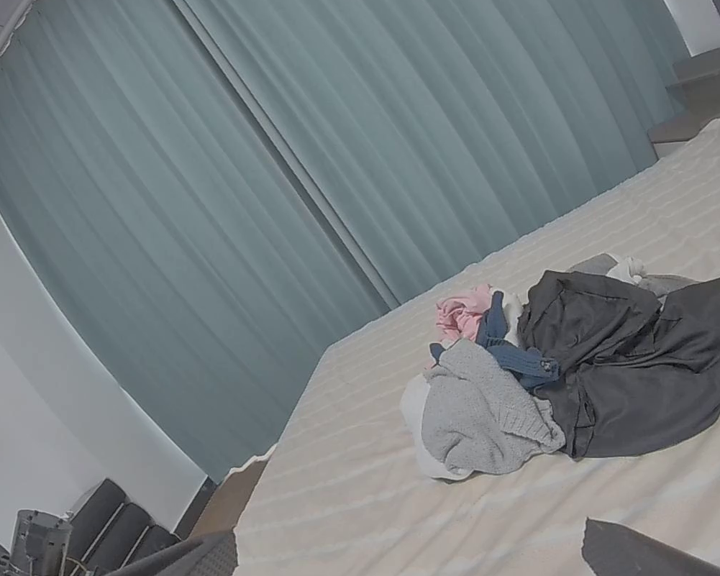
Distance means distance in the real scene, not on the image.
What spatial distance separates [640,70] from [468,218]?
3.336 feet

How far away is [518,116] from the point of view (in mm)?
1353

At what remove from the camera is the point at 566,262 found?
2.707ft

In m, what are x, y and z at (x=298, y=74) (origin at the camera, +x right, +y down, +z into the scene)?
(-0.255, -0.861, 1.427)

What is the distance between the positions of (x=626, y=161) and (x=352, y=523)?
1687mm

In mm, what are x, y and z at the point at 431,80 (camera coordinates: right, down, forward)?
(262, -817, 1367)

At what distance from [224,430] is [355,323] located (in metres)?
1.076

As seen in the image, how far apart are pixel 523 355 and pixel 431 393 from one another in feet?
0.528

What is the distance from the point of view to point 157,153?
160.5 cm

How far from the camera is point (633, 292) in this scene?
379 mm

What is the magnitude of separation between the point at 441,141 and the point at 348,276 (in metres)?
0.686

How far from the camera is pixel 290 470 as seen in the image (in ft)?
2.535

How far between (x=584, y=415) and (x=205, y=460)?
2.346 meters

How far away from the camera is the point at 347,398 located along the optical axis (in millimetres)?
931

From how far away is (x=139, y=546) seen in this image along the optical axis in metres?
1.508

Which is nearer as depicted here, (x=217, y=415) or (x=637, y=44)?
(x=637, y=44)

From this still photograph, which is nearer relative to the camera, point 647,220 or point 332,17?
point 647,220

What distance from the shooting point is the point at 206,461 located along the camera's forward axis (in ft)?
6.959

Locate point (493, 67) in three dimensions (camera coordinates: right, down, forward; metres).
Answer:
(0.492, -0.876, 1.314)

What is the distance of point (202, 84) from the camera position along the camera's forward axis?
149.1 cm

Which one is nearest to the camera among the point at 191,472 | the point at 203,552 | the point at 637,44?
the point at 203,552

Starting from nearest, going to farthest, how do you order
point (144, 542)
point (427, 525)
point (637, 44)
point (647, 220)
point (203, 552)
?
point (203, 552) < point (427, 525) < point (647, 220) < point (637, 44) < point (144, 542)

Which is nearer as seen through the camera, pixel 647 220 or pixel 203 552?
pixel 203 552
